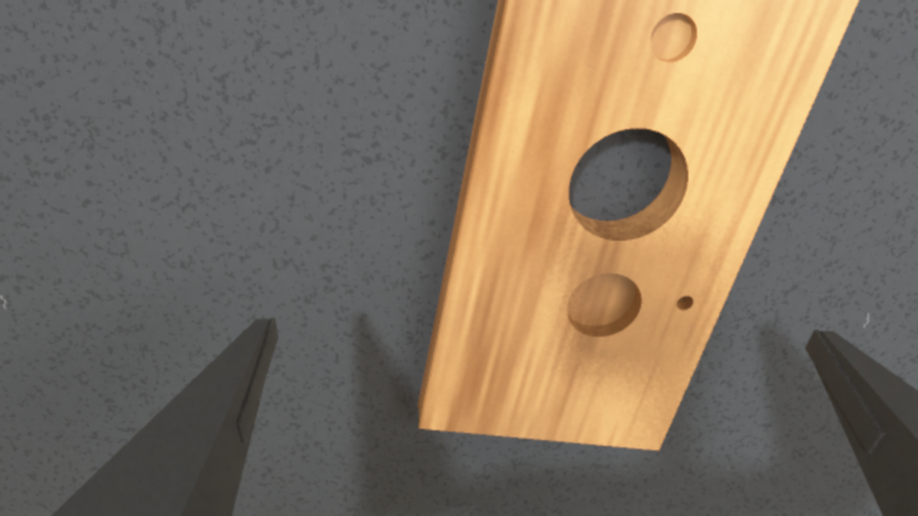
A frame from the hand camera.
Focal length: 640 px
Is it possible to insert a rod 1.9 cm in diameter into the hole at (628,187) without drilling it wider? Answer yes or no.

yes

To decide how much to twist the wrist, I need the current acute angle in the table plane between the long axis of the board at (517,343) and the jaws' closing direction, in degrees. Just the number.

81

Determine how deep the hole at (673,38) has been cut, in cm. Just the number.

0.3

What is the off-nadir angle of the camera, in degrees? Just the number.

29

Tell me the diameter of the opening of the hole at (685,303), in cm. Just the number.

0.5

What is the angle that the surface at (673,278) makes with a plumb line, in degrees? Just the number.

90

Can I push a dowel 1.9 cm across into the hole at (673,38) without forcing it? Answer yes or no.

no

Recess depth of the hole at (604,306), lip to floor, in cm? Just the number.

0.5

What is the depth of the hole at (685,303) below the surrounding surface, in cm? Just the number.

0.4

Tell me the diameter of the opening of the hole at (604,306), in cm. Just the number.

2.0

